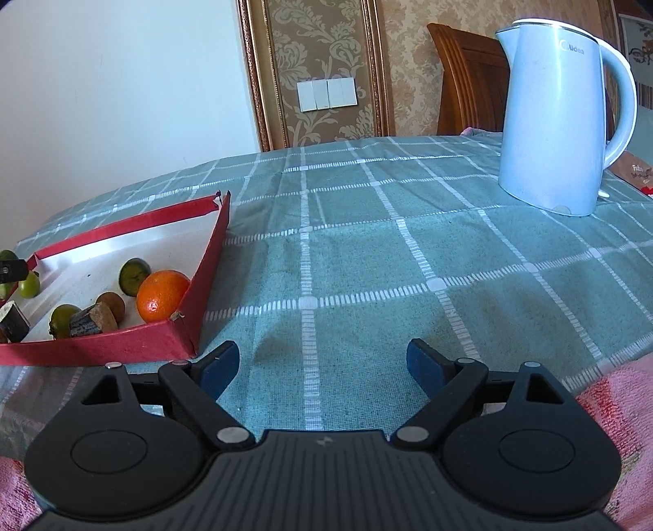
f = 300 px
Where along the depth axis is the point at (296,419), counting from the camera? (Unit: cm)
13.6 cm
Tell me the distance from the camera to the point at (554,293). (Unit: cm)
17.7 cm
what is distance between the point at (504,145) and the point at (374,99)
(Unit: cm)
62.4 cm
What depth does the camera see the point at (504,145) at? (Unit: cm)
31.2 cm
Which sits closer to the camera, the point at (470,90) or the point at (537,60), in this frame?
the point at (537,60)
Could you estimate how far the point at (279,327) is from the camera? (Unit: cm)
18.9 cm
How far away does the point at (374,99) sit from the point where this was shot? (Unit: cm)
81.3 cm
